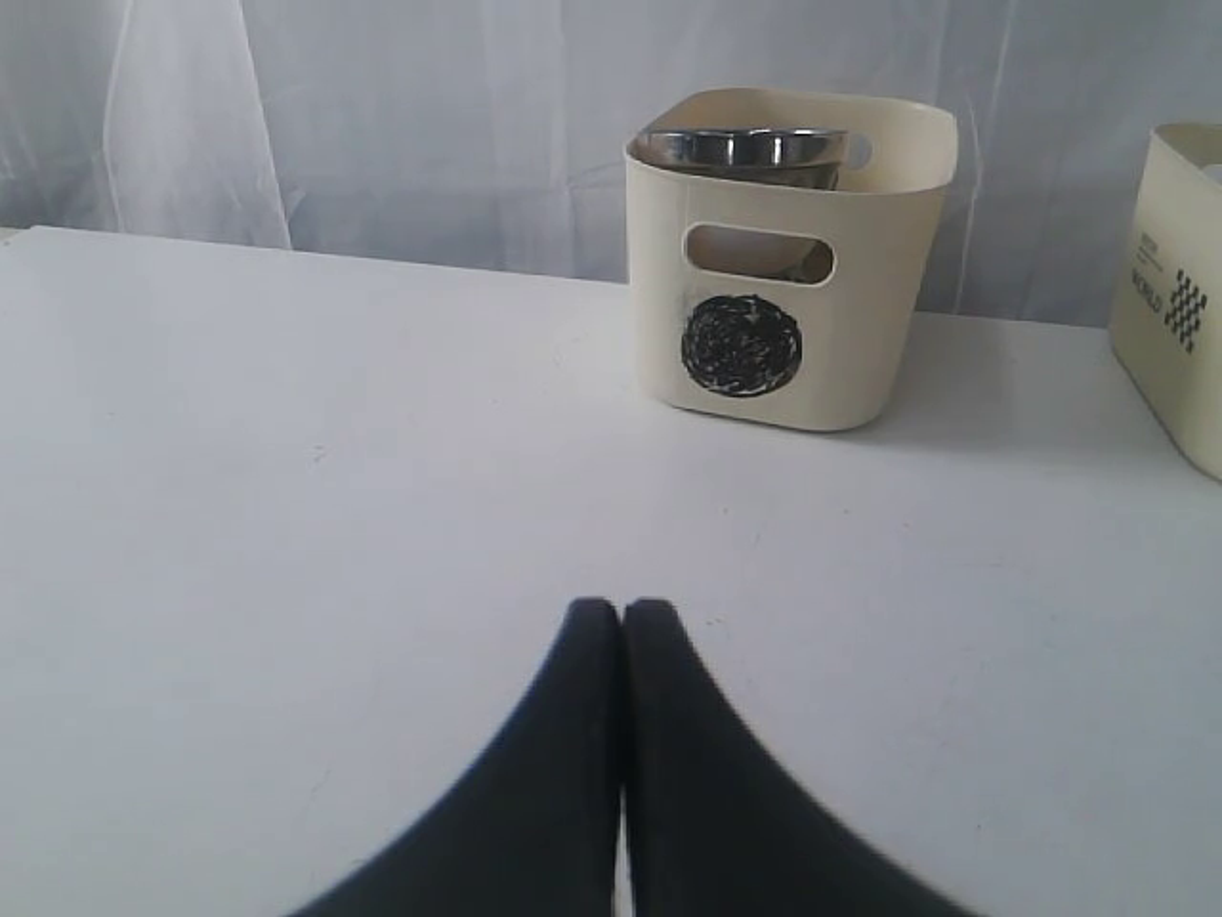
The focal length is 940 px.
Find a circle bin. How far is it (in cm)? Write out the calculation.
Pixel: (791, 258)
Edge pixels: (629, 246), (924, 270)
Span in the image = √((924 − 629)² + (270 − 246)²) = 296 px
Actual span ≈ 18.0 cm
Distance from the camera = focal length × actual span / span in the image = 940 × 18.0 / 296 = 57.2 cm
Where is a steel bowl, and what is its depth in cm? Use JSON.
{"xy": [739, 149], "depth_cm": 69.2}
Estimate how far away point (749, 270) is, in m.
0.591
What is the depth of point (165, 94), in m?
0.892
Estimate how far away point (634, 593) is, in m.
0.392
